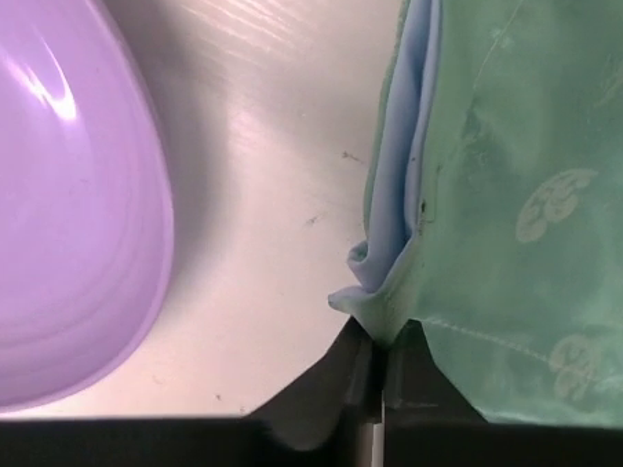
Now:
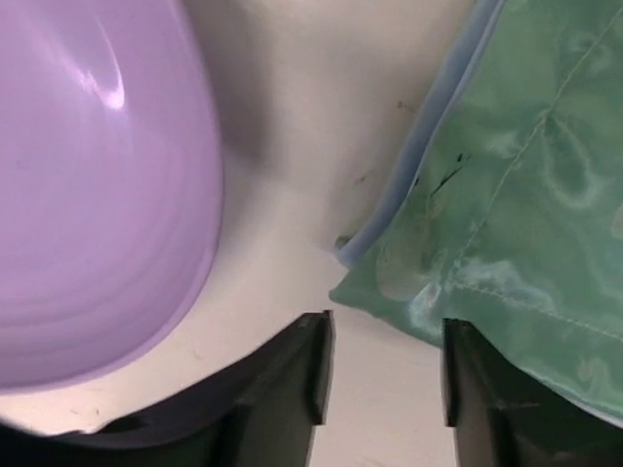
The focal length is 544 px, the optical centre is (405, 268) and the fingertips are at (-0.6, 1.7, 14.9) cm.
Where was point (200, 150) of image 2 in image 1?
[151, 173]
